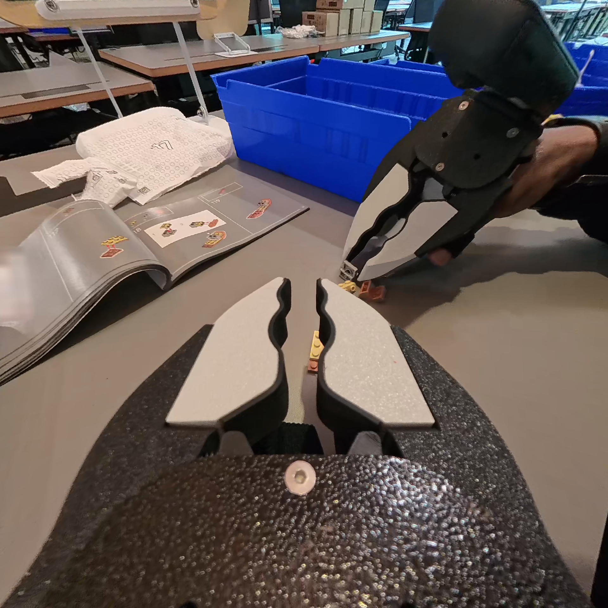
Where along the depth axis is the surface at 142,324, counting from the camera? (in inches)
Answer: ~8.3 in
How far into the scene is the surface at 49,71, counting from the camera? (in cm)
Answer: ~143.2 cm
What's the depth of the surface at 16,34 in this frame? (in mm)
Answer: ~2372 mm
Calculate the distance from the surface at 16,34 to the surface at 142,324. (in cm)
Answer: ~418.3 cm
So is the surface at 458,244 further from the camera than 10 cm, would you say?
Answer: yes
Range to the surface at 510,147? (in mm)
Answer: ~163 mm
